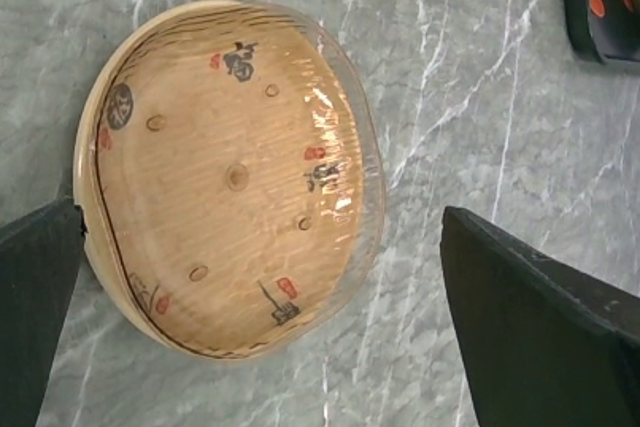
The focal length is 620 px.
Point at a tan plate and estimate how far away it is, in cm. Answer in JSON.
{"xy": [229, 170], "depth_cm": 27.7}
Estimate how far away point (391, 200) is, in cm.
36.3
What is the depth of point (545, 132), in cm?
50.0
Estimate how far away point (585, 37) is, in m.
0.524
